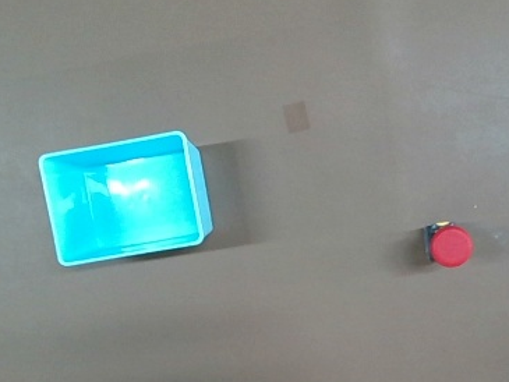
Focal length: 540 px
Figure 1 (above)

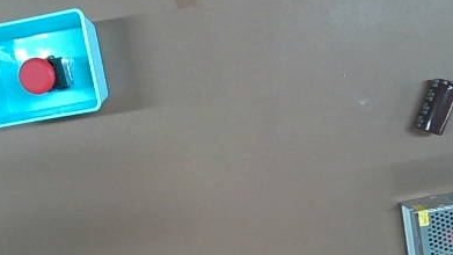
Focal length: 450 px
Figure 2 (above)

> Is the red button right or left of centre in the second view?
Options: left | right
left
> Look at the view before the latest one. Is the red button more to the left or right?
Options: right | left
right
